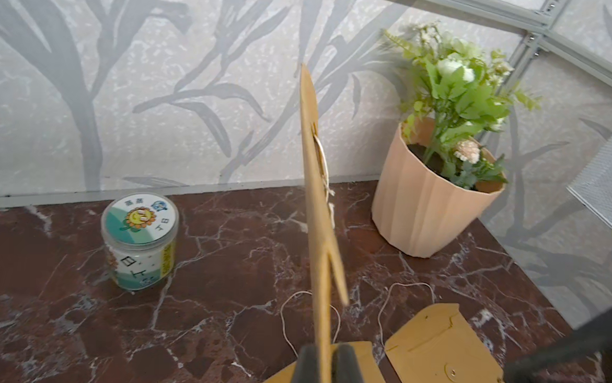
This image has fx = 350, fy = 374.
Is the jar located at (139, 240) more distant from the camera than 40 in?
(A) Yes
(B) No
(B) No
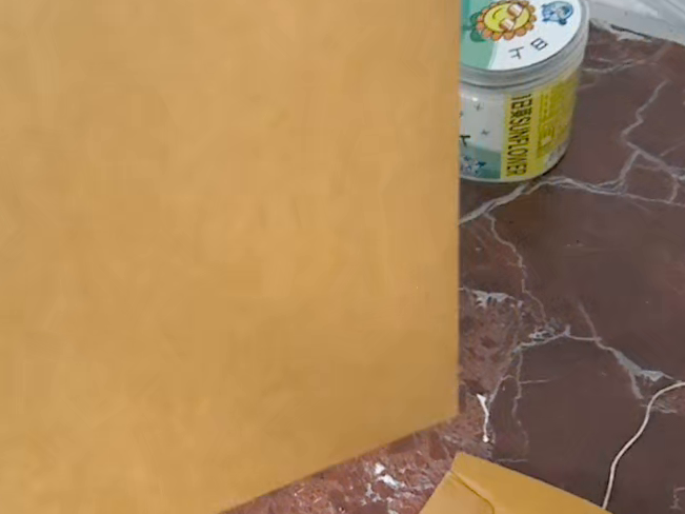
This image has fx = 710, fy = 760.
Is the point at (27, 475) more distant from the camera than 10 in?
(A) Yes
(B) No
(B) No
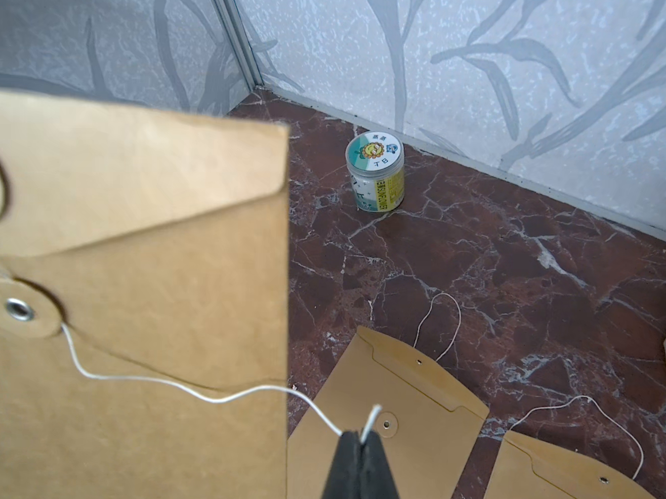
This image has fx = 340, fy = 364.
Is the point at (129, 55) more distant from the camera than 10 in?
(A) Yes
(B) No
(A) Yes
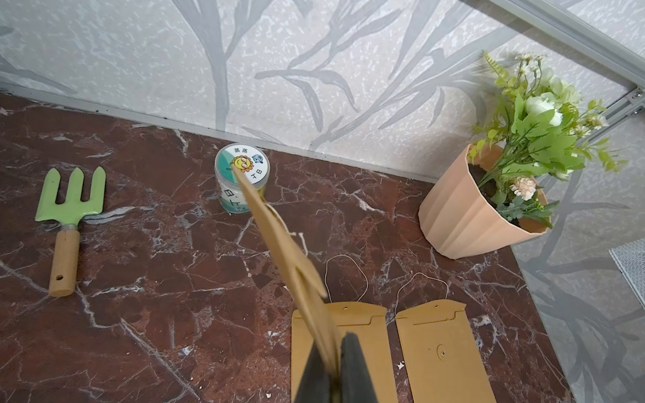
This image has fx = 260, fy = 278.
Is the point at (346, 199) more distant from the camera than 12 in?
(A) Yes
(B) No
(A) Yes
